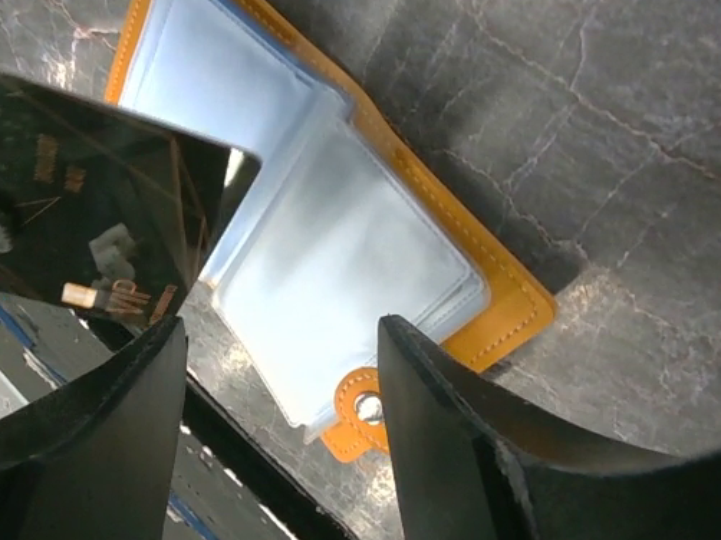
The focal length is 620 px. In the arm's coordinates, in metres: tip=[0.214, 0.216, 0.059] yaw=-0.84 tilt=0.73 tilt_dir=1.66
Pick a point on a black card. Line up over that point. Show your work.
Black card: pixel (122, 185)
Where the gripper would land: (353, 272)
Gap right in the image ~ -0.029 m
Gap up in the image ~ 0.035 m
Image right, in the arm's axes = (cos(yaw), sin(yaw)) = (cos(-0.84), sin(-0.84)) = (0.667, -0.745)
Image up, in the arm's axes = (-sin(yaw), cos(yaw)) = (0.745, 0.667)
Move = gap right * image right + gap up * image up = -0.029 * (0.667, -0.745) + 0.035 * (0.745, 0.667) = (0.007, 0.045) m
New position = tip + move = (0.214, 0.216) + (0.007, 0.045) = (0.221, 0.261) m
Length of the move = sqrt(0.007**2 + 0.045**2) = 0.046 m
Already lined up (within 0.02 m)? 0.046 >= 0.02, so no
